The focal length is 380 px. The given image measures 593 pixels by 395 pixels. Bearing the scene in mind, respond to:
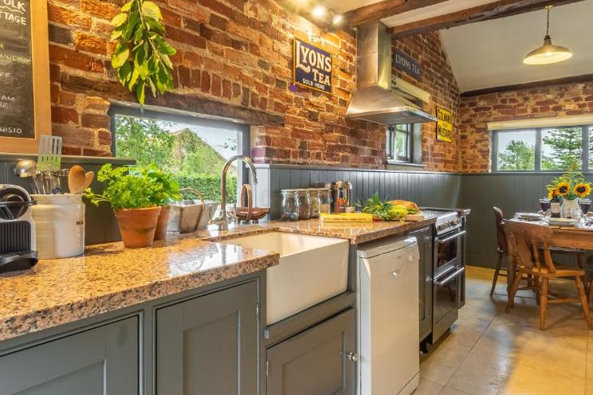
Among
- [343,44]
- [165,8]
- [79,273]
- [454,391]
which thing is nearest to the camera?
[79,273]

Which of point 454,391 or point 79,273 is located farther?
point 454,391

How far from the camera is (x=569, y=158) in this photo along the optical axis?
16.6 ft

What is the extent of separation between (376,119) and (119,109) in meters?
2.25

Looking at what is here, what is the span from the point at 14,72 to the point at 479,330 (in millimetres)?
3535

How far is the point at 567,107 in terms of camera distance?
5.01m

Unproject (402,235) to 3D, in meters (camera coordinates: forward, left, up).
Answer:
(2.37, -0.65, -0.23)

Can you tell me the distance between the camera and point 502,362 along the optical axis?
2696 mm

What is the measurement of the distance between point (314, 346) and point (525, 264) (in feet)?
8.52

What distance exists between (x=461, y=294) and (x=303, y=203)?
69.6 inches

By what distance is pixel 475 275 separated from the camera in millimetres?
5143

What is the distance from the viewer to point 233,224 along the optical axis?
2.22 m

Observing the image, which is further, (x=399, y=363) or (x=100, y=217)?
(x=399, y=363)

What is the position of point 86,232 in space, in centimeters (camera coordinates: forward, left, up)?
(152, 86, -14)

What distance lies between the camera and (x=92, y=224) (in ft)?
5.09

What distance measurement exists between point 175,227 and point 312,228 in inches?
28.5

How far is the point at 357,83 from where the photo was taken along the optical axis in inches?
135

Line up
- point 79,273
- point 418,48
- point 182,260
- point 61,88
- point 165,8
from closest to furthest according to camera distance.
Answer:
point 79,273 → point 182,260 → point 61,88 → point 165,8 → point 418,48

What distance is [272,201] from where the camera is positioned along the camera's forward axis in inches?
99.1

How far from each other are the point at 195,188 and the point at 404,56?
9.48ft

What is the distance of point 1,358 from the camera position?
29.5 inches

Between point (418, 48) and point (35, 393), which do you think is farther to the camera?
point (418, 48)

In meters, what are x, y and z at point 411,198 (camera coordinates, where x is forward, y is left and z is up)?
(4.30, -1.27, -0.01)
